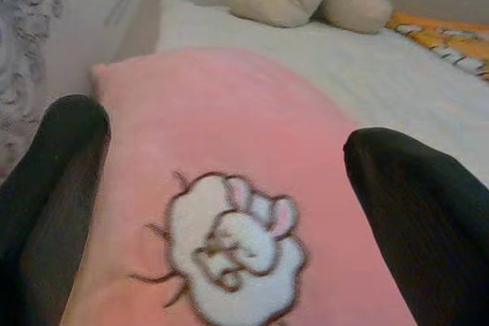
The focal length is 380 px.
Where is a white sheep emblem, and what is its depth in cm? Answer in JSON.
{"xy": [236, 251], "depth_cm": 18.9}
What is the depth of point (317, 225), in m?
0.201
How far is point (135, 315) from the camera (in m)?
0.172
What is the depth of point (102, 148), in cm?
9.5
